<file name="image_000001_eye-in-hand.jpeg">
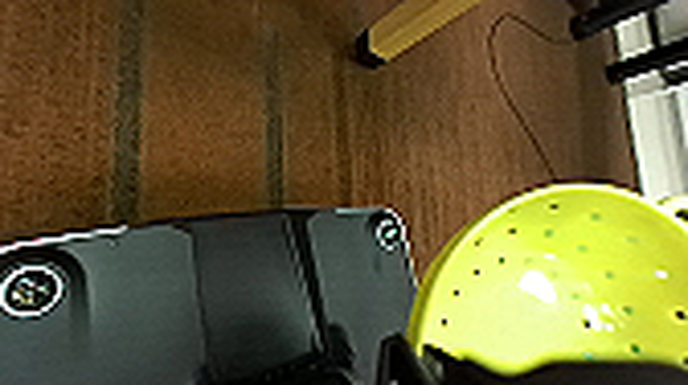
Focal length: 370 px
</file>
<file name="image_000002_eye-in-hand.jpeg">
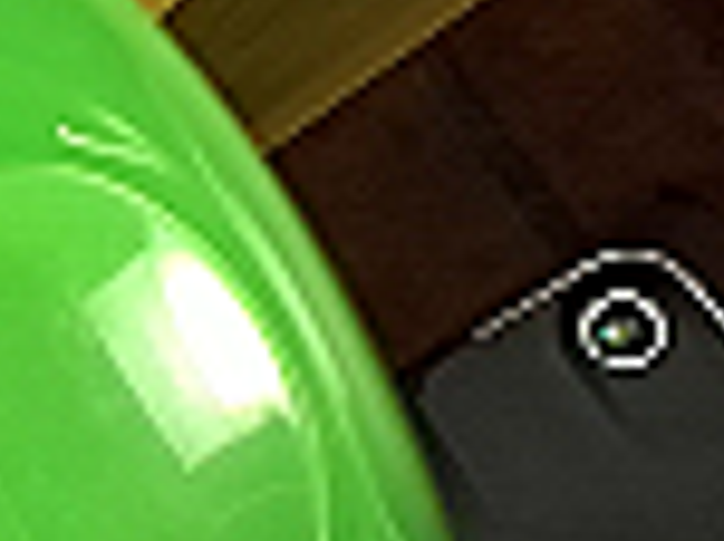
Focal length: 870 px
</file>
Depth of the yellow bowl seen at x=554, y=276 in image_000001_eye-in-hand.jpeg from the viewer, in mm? 159 millimeters
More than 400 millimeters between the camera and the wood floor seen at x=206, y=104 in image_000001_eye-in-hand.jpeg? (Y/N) Y
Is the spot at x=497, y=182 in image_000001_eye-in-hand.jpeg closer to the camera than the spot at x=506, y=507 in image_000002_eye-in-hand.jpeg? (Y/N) N
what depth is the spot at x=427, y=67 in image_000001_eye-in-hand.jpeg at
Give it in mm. 1342 millimeters
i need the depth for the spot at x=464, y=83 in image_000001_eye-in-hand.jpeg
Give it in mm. 1476 millimeters
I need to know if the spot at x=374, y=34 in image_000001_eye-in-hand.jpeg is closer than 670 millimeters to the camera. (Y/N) N
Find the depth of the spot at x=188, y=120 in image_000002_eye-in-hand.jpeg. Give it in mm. 101 millimeters
